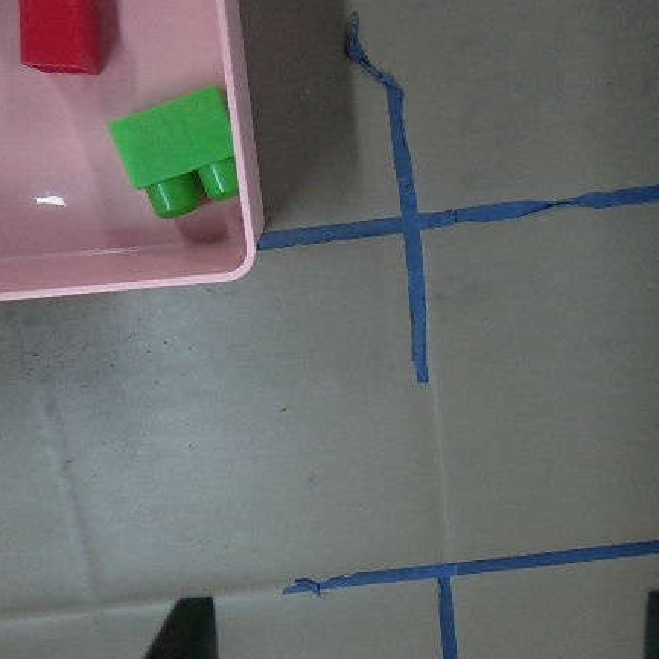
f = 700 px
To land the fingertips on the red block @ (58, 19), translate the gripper 0.181 meters to the left, 0.216 meters up and 0.234 meters forward.
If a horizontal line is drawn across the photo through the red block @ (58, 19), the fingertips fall below it.
